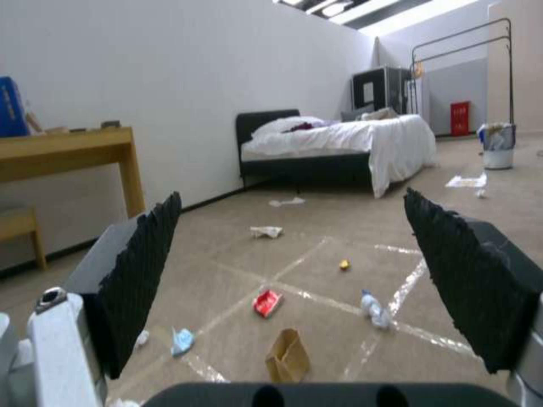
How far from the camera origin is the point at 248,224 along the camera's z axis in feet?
8.050

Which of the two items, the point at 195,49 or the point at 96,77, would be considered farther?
the point at 195,49

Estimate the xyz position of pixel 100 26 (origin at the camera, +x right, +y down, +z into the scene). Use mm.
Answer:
(-1604, -1237, 2563)

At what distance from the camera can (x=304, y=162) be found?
10.174ft

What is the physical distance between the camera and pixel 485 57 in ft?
17.331

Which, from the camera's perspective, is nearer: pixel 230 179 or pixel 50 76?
pixel 50 76

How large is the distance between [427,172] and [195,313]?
290.6 centimetres

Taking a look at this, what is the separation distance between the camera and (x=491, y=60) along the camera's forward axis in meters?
5.190

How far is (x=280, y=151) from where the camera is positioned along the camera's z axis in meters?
3.301

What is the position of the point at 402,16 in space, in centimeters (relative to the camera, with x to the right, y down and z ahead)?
(291.4, -313.7, 615.4)

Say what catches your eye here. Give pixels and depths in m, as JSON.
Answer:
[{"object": "paper bag", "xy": [288, 356], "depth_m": 0.854}]

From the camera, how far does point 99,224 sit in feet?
8.612

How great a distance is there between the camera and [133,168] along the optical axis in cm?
245.0

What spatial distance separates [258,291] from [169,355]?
466 mm

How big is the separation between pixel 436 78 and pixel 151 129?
19.095ft

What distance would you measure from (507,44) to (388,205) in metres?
4.783

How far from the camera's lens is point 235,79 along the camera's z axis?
375.1 centimetres

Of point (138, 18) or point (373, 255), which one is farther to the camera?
point (138, 18)
